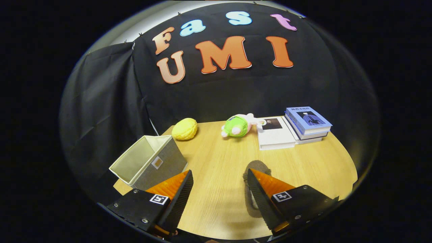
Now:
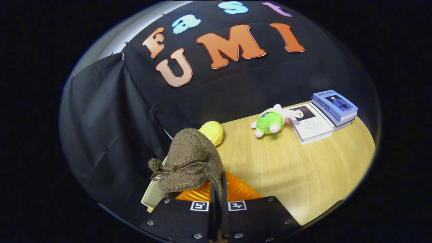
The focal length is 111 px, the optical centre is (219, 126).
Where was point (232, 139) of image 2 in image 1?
[203, 136]
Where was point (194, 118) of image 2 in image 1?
[178, 114]
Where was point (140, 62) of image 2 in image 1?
[145, 56]
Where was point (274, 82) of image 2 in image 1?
[255, 92]
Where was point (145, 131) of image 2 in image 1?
[133, 118]
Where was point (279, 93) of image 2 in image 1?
[259, 104]
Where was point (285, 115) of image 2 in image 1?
[250, 122]
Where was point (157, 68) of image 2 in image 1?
[157, 64]
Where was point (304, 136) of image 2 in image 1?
[262, 142]
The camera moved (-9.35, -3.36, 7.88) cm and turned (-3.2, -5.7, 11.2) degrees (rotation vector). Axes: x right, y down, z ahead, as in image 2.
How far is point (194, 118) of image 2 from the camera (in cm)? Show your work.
Same point in image 1: (178, 114)
Lens distortion: small
With the camera's turn undone = (178, 114) rotated by (3.2, 5.7, -11.2) degrees = (188, 115)
Parallax in x = 188 - 194 = -6 px, too small to triangulate
Estimated depth: about 95.2 cm
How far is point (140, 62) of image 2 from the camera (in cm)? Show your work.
Same point in image 1: (145, 56)
Lens distortion: too large to triangulate
Estimated depth: about 65.7 cm
